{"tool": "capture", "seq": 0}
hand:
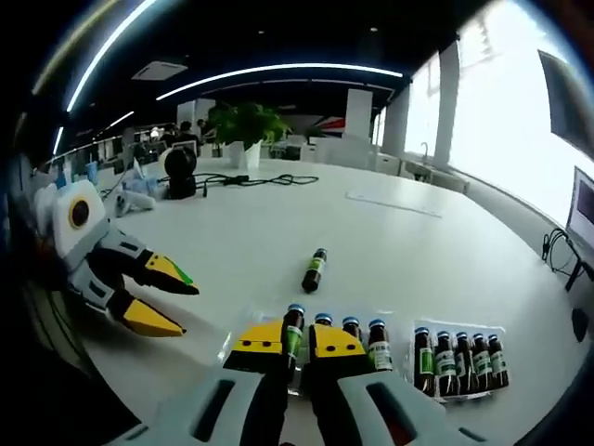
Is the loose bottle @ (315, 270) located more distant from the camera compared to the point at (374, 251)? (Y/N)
N

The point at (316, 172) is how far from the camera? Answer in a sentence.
Seen from the camera, the point at (316, 172) lies at a depth of 0.821 m.

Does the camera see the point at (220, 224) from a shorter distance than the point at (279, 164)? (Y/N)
Y

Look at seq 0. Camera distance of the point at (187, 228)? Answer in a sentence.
The camera sees the point at (187, 228) at a depth of 0.311 m.

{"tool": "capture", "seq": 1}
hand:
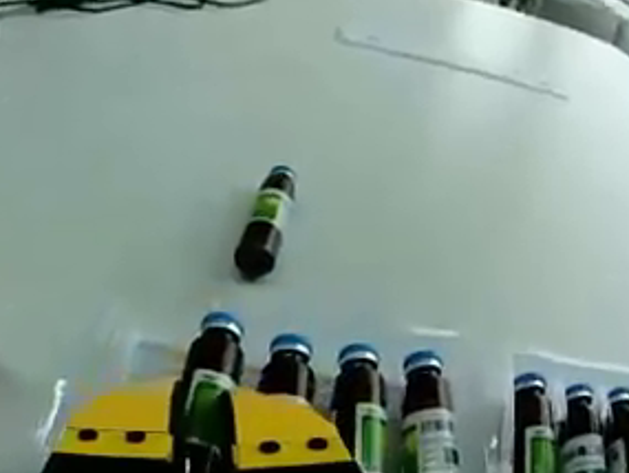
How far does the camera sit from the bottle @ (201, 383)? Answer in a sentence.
The bottle @ (201, 383) has a depth from the camera of 0.112 m.

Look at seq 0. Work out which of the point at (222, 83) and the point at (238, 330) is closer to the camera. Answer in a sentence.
Between the point at (238, 330) and the point at (222, 83), the nearer to the camera turns out to be the point at (238, 330).

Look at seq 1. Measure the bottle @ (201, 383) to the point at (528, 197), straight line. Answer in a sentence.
A string stretched from the bottle @ (201, 383) to the point at (528, 197) would measure 0.261 m.

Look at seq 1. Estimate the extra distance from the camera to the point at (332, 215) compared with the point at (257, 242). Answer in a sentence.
The depth of the point at (332, 215) exceeds that of the point at (257, 242) by 0.048 m.

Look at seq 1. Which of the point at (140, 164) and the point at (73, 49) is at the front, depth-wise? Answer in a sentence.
Comparing the point at (140, 164) and the point at (73, 49), the smaller distance from the camera belongs to the point at (140, 164).

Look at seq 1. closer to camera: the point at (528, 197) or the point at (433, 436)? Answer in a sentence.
When the point at (528, 197) and the point at (433, 436) are compared by distance to the camera, the closer is the point at (433, 436).

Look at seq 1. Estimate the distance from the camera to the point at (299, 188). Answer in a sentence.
Looking through the camera, the point at (299, 188) is about 0.259 m away.

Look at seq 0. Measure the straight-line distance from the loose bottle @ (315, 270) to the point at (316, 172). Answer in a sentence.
The straight-line distance between the loose bottle @ (315, 270) and the point at (316, 172) is 0.673 m.

